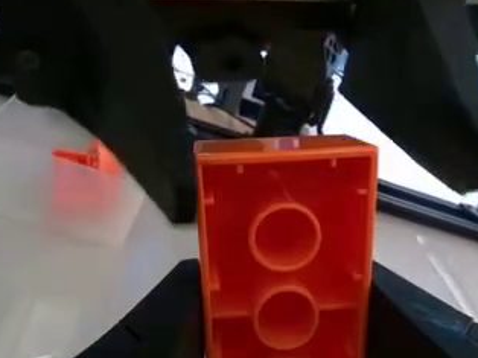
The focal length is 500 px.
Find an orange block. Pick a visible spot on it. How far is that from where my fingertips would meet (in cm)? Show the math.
Where the fingertips would meet: pixel (291, 287), depth: about 10.9 cm
Orange block: pixel (285, 186), depth: about 8.3 cm
Ahead = object depth - fingertip depth = 8.3 - 10.9 = -2.6 cm
Right of the fingertips: about -0.4 cm
Down from the fingertips: about -2.1 cm
Total distance = sqrt(ahead^2 + right^2 + down^2) = sqrt((-2.6)^2 + (-0.4)^2 + (-2.1)^2) = 3.4 cm
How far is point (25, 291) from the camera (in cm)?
32.8
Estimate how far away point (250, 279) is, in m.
0.09
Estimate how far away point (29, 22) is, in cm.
10.0
